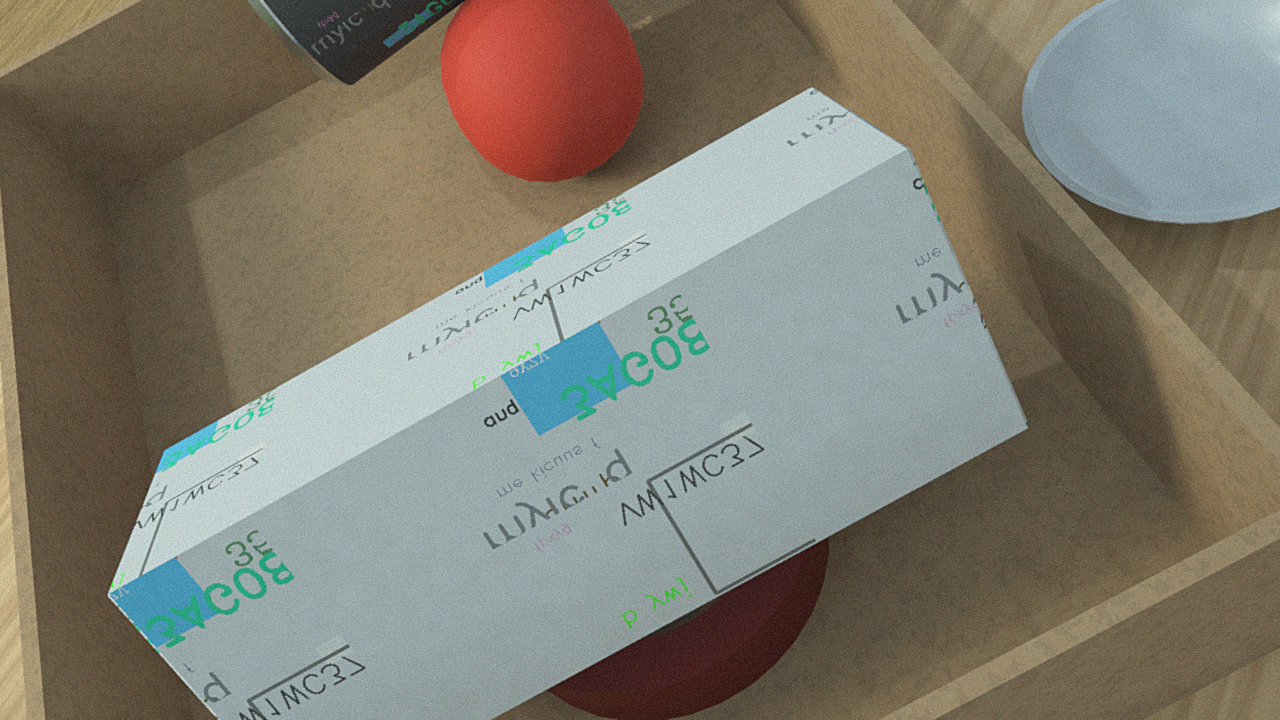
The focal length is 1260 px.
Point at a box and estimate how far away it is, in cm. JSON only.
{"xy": [576, 439], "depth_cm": 28.2}
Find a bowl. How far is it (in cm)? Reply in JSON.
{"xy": [1163, 108], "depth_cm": 41.0}
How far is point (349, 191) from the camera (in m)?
0.513
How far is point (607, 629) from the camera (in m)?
0.303
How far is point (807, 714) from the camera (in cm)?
34.1
